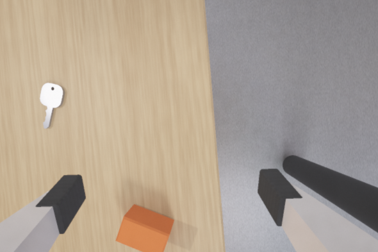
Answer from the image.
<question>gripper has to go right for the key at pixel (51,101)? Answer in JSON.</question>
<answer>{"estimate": false}</answer>
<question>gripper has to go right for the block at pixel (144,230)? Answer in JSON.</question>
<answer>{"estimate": false}</answer>
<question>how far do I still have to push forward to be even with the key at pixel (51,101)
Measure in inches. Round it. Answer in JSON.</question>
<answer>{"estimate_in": 5}</answer>
